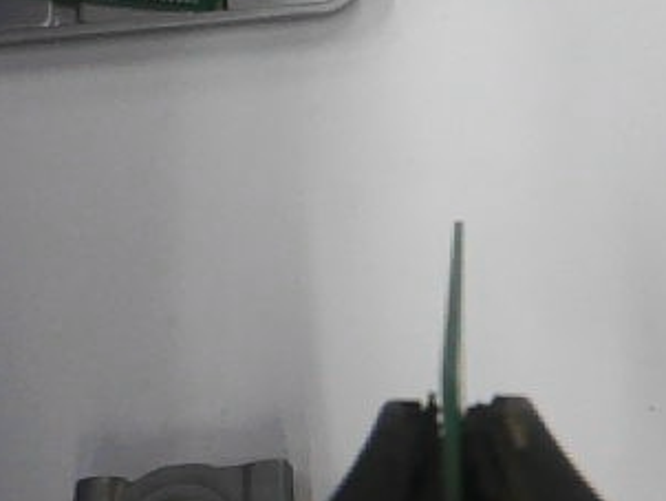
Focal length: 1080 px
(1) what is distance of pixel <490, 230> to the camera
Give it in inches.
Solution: 11.9 inches
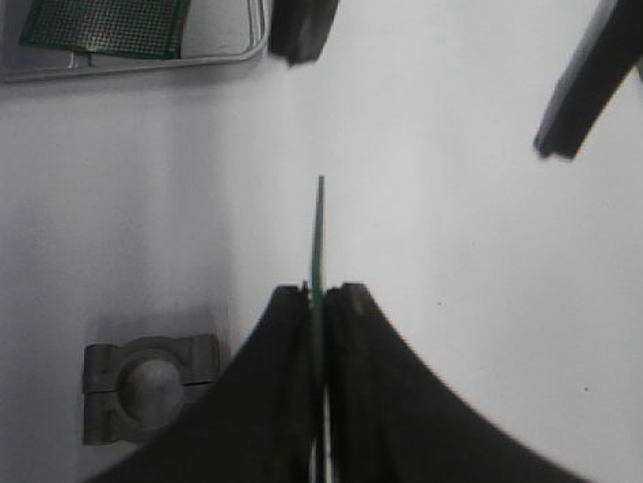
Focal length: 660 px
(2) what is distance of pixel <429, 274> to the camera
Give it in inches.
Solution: 11.6 inches
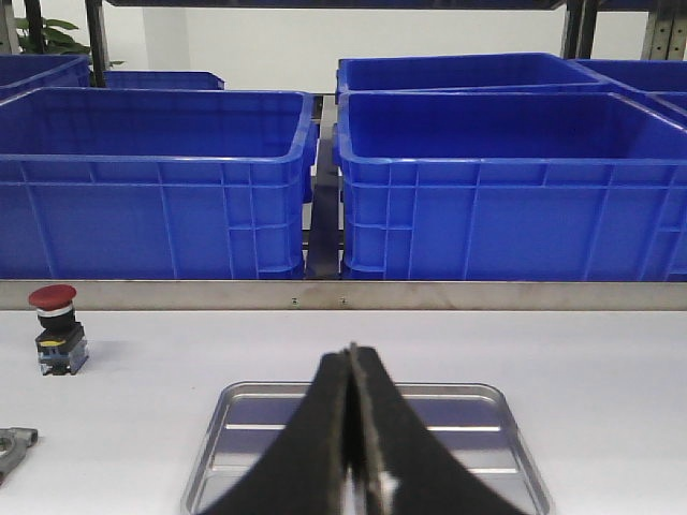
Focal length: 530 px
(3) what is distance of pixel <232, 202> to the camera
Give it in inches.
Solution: 22.1 inches
